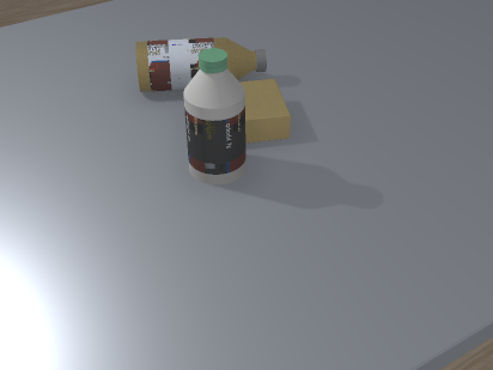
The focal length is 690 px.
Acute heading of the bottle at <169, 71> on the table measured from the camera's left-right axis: 6 degrees
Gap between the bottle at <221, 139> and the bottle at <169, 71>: 4.8 in
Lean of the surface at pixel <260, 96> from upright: 90 degrees
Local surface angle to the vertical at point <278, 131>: 0 degrees
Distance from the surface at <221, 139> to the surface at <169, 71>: 7.7 in
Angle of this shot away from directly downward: 51 degrees
